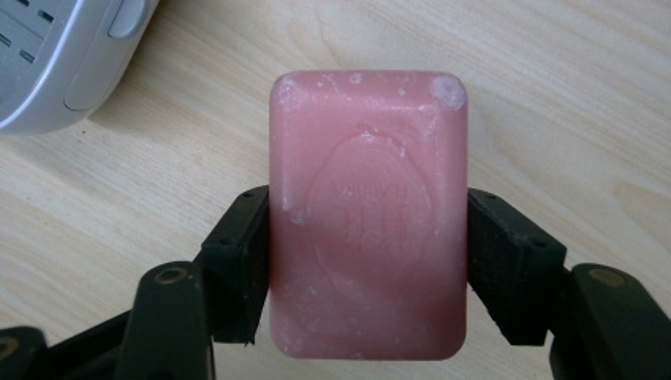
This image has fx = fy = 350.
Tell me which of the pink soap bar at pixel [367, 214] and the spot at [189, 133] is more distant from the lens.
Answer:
The spot at [189, 133] lies farther out.
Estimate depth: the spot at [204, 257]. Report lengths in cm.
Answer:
It's roughly 6.9cm from the lens.
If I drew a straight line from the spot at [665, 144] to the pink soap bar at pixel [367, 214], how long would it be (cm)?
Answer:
Just about 15.6cm.
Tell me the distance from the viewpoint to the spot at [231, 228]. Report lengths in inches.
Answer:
Approximately 3.0in.
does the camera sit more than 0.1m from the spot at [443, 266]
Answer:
No
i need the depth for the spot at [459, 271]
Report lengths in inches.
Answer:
Its depth is about 3.4in.
